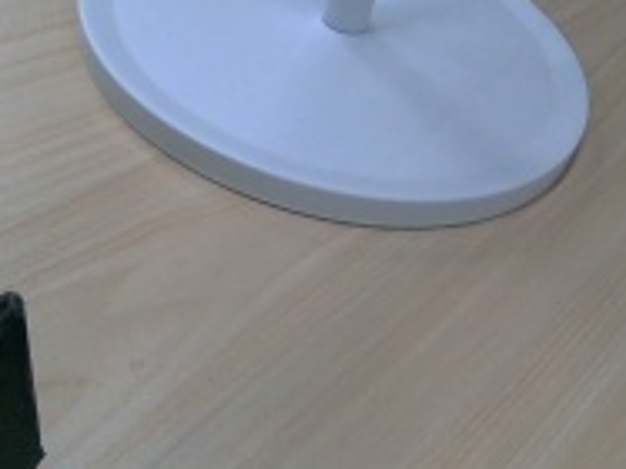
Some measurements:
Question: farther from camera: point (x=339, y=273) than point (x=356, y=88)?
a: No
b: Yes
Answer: a

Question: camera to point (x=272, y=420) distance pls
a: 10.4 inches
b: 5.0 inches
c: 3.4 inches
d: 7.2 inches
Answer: d

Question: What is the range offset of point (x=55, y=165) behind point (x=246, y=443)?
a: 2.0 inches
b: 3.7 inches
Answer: a

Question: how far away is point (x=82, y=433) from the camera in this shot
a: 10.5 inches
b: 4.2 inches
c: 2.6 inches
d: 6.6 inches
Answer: d

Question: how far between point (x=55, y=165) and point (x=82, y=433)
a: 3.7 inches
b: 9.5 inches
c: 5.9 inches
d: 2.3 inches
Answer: a

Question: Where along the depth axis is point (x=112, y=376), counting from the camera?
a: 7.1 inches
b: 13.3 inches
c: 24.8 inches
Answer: a

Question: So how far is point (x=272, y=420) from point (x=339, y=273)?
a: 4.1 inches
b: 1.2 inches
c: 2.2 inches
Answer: c

